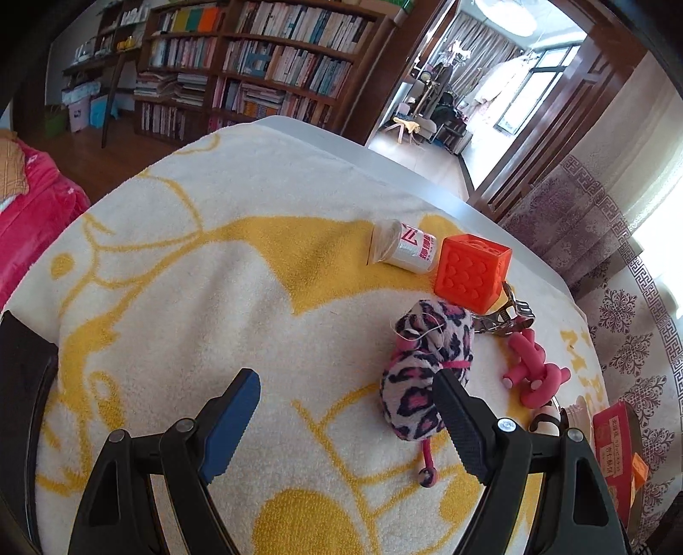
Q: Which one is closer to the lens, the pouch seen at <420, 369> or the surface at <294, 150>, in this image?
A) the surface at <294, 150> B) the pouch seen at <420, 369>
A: B)
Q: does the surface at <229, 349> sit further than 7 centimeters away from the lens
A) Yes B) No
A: A)
